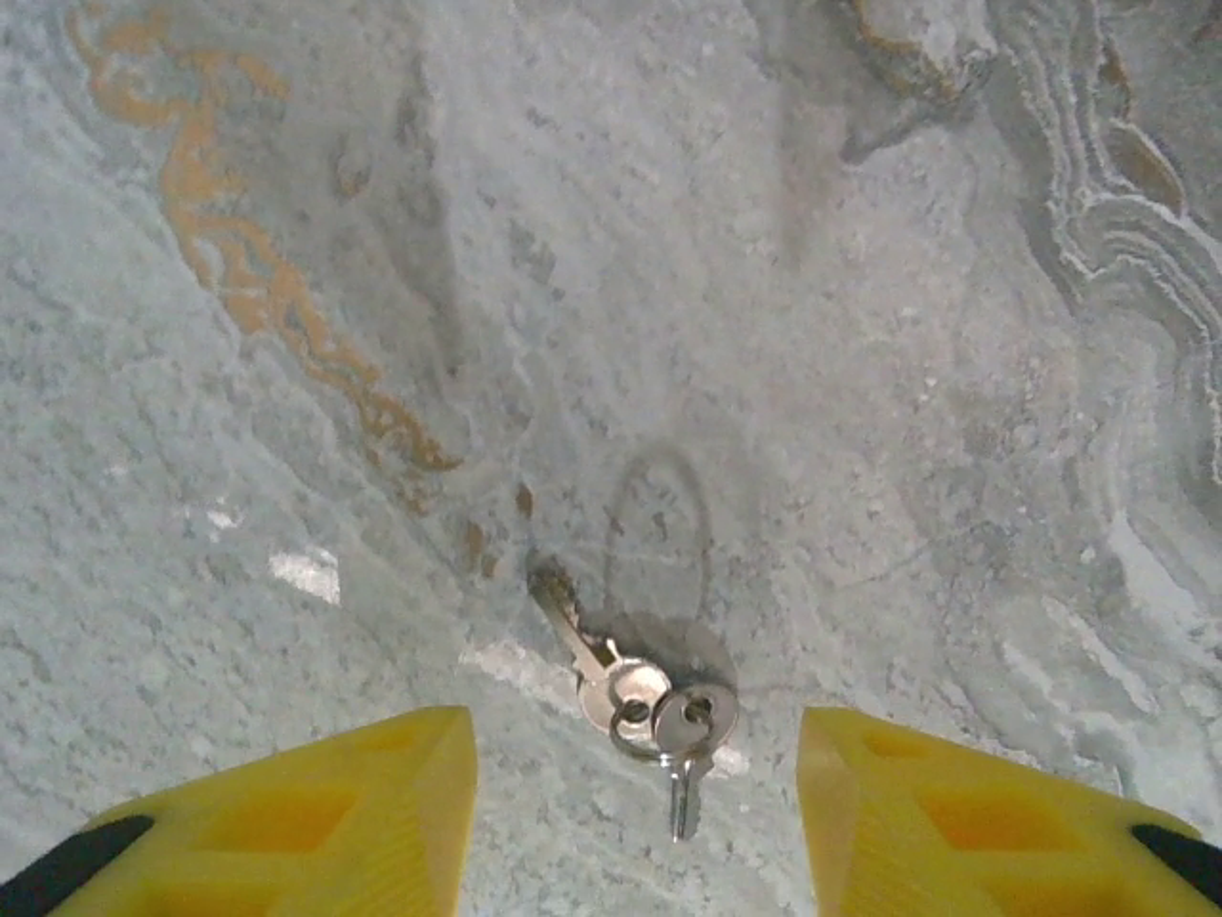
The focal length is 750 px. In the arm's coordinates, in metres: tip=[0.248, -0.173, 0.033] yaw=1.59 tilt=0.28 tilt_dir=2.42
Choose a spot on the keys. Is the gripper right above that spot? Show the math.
Keys: pixel (648, 705)
Going straight down, the gripper lands at: (597, 657)
Error right in the picture ≈ 0.008 m
Error up in the picture ≈ -0.009 m
Picture right, in the arm's axes = (cos(yaw), sin(yaw)) = (cos(1.59), sin(1.59)) = (-0.019, 1.000)
Picture up, in the arm's axes = (-sin(yaw), cos(yaw)) = (-1.000, -0.019)
Move = error right * picture right + error up * picture up = 0.008 * (-0.019, 1.000) + (-0.009) * (-1.000, -0.019) = (0.009, 0.008) m
Target = tip + move = (0.248, -0.173) + (0.009, 0.008) = (0.257, -0.165) m
Length of the move = sqrt(0.009^2 + 0.008^2) = 0.012 m
Lined up (within 0.02 m)? 0.012 < 0.02, so yes
